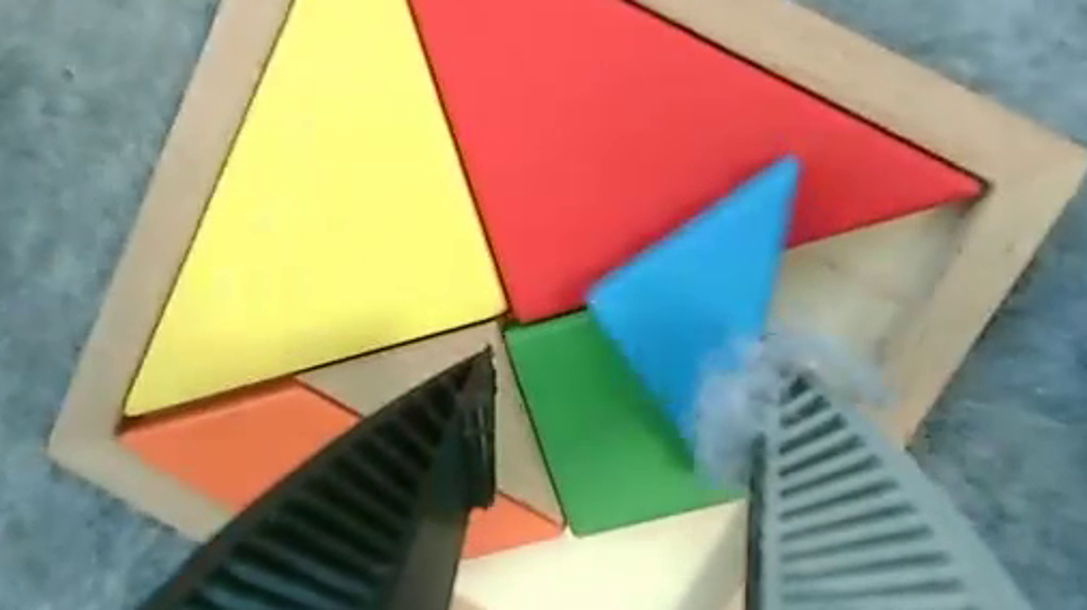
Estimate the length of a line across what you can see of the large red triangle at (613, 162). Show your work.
Actual span ≈ 4.8 cm
Opposite edges: (535, 318), (681, 29)
Span in pixels = sqrt((681 - 535)^2 + (318 - 29)^2) = 324 px
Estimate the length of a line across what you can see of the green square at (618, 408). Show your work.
Actual span ≈ 3.5 cm
Opposite edges: (584, 313), (657, 517)
Span in pixels = sqrt((657 - 584)^2 + (517 - 313)^2) = 217 px
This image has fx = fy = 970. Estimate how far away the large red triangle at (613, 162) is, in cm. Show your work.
Distance = focal length * actual span / span in pixels = 970 * 4.8 / 324 = 14.4 cm
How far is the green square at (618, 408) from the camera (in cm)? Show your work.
Distance = focal length * actual span / span in pixels = 970 * 3.5 / 217 = 15.6 cm
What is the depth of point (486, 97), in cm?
14.3
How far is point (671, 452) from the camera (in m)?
0.15
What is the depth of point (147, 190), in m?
0.17
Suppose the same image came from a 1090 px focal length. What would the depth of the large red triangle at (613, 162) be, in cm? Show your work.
Distance = focal length * actual span / span in pixels = 1090 * 4.8 / 324 = 16.1 cm
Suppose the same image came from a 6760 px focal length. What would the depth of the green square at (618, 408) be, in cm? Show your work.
Distance = focal length * actual span / span in pixels = 6760 * 3.5 / 217 = 109.0 cm
